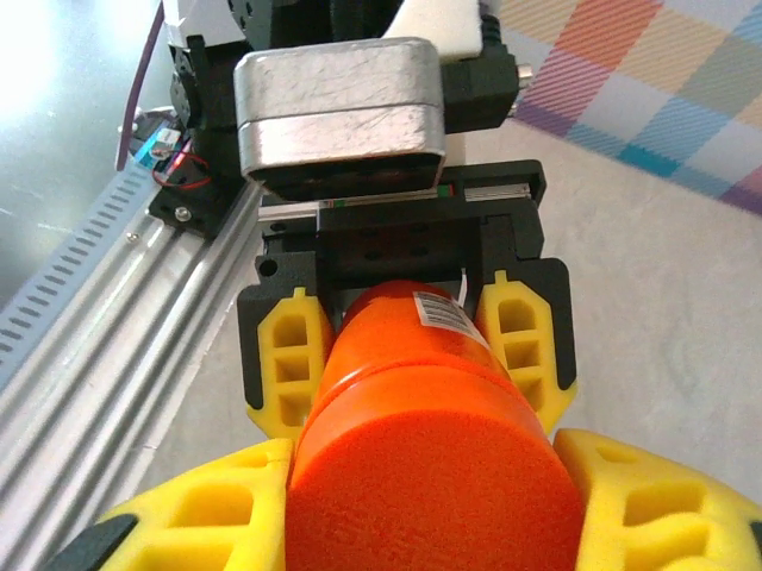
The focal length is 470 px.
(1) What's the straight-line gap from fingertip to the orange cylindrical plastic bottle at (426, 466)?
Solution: Roughly 0.03 m
